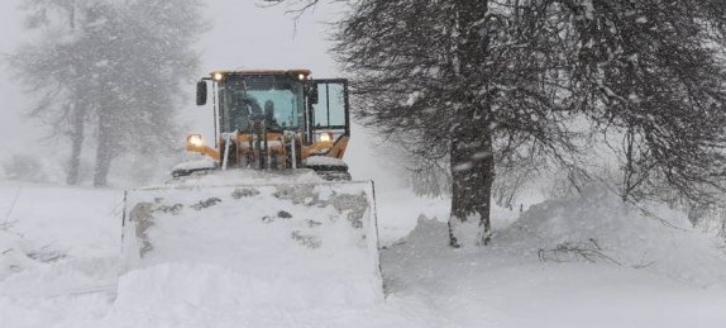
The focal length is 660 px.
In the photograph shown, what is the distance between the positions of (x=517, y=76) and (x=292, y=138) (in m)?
2.86

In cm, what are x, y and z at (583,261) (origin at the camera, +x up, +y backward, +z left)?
(-99, -678, -225)

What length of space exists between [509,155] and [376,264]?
2.50m

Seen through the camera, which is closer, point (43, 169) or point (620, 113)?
point (620, 113)

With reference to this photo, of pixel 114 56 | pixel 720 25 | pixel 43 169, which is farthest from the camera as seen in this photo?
pixel 43 169

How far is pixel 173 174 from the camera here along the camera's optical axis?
8984 millimetres

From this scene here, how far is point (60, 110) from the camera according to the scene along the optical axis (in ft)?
84.1

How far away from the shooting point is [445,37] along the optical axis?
7.21 m

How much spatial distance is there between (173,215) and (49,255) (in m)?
3.04

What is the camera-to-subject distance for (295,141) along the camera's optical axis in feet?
27.7

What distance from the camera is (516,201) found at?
21358 millimetres

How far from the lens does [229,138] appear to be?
8442 mm

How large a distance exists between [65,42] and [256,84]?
59.5 feet

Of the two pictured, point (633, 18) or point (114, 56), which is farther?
point (114, 56)

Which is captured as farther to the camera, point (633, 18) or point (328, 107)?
point (328, 107)

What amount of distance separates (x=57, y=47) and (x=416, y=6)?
811 inches

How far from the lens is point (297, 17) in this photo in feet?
25.1

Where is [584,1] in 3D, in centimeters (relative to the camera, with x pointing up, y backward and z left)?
(153, -634, -210)

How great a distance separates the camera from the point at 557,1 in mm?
6718

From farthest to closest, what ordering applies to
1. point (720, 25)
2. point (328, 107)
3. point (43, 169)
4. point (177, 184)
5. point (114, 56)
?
point (43, 169), point (114, 56), point (328, 107), point (720, 25), point (177, 184)

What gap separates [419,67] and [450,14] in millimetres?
750

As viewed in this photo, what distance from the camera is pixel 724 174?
717 cm

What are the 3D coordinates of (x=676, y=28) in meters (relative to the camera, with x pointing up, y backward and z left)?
(1.28, -6.38, -2.97)
